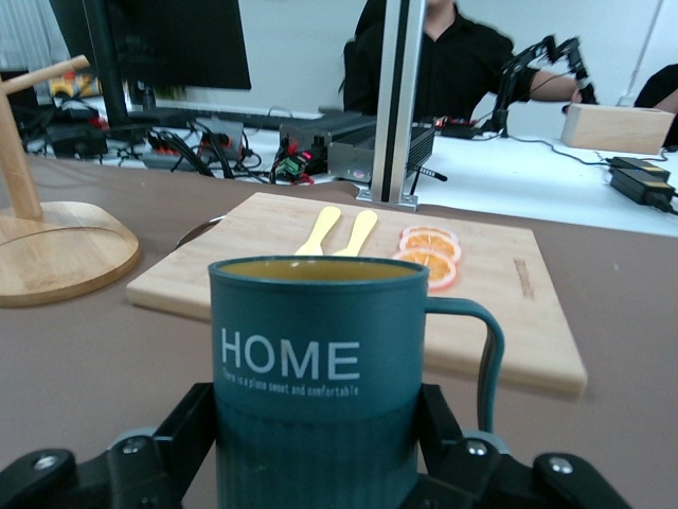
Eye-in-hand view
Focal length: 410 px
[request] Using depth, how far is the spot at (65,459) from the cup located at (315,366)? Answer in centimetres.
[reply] approx. 6.6 cm
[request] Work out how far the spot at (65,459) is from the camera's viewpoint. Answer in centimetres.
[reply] approx. 10.2 cm
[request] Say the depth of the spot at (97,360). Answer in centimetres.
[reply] approx. 26.4 cm
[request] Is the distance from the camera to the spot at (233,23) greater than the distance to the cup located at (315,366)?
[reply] yes
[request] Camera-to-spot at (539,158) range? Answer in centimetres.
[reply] approx. 86.9 cm
